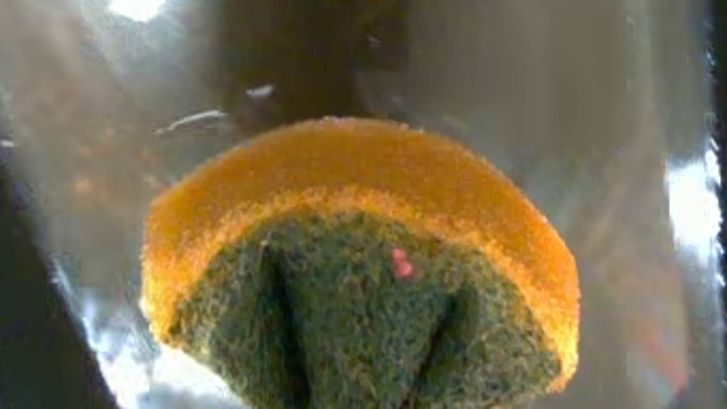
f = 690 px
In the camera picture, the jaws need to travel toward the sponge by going up.
